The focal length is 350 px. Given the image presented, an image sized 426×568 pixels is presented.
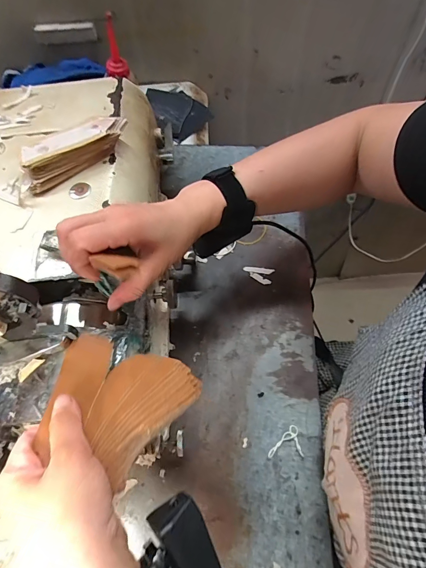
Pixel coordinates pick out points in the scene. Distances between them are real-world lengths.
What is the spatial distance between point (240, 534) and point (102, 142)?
0.435m

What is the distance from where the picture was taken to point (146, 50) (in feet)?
2.017

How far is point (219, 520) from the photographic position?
0.349 metres

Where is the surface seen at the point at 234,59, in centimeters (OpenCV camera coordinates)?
(3.9, -40.8, 62.8)

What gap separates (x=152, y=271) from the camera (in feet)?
0.991

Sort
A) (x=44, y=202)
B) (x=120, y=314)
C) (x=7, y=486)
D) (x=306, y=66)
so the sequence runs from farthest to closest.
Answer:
(x=306, y=66), (x=44, y=202), (x=120, y=314), (x=7, y=486)

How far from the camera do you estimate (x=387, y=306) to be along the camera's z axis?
47.03 inches

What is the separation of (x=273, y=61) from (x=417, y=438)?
651 millimetres

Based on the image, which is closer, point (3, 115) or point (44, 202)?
point (44, 202)

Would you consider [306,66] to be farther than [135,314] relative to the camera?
Yes

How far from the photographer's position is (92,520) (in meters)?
0.188

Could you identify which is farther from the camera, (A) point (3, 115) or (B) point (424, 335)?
(A) point (3, 115)

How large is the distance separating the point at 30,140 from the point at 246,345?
370 millimetres

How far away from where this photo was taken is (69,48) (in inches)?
23.90

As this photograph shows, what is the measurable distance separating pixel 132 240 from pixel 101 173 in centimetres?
15.4

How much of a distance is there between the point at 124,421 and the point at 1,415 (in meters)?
0.115

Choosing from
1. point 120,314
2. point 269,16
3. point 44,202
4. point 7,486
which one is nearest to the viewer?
point 7,486

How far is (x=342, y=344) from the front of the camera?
50.0 cm

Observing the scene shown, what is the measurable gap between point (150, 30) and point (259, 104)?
0.799 feet

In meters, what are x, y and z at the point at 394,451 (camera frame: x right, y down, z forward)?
(0.112, 0.104, 0.215)

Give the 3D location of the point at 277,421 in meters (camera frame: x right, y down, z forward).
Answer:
(0.073, 0.155, 0.390)

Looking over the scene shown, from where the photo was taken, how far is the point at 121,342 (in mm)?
314

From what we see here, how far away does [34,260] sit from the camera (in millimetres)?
343
